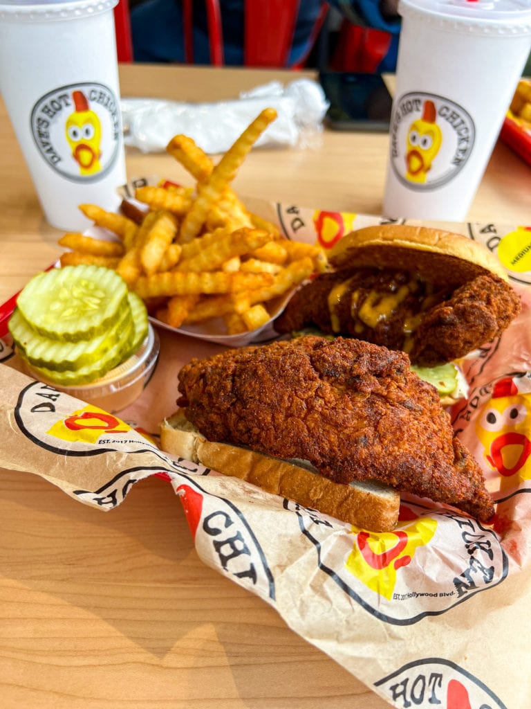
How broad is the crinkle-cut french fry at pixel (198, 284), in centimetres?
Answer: My estimate is 1.1 cm.
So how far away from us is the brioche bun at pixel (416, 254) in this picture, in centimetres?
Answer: Approximately 39.7 cm.
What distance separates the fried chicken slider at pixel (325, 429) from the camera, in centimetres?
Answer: About 33.1 cm.
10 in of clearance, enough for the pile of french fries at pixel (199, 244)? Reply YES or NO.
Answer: YES
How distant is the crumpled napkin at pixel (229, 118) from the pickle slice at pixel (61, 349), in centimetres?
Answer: Estimated: 32.2 cm.
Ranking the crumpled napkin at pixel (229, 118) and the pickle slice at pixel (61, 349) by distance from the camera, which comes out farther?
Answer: The crumpled napkin, by depth.
